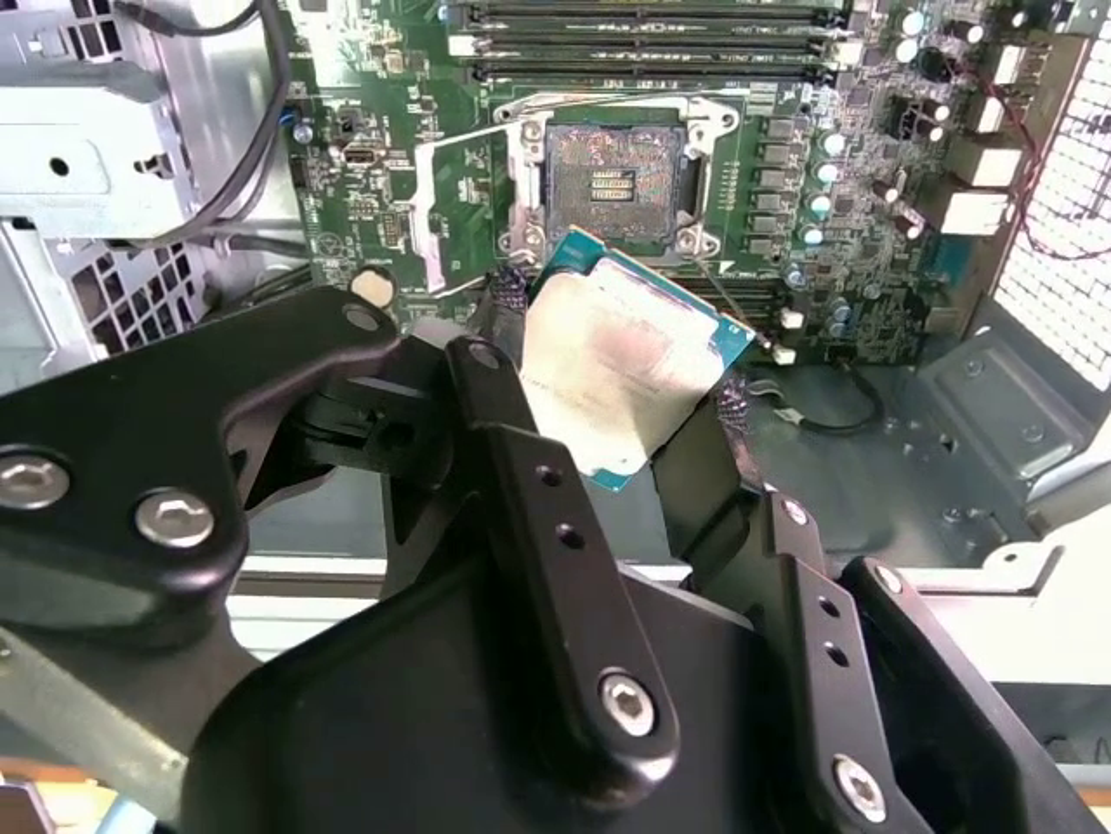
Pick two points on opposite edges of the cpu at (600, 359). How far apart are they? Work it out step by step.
Real size ≈ 4.1 cm
Edges: (526, 313), (689, 415)
Size in pixels = √((689 − 526)² + (415 − 313)²) = 192 px
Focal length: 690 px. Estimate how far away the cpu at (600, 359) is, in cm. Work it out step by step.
Distance from the camera = focal length × real size / size in pixels = 690 × 4.1 / 192 = 14.7 cm
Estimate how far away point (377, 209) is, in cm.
31.5
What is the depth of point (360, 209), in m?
0.314
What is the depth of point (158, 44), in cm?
29.0
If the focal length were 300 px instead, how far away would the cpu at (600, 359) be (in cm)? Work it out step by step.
Distance from the camera = focal length × real size / size in pixels = 300 × 4.1 / 192 = 6.4 cm
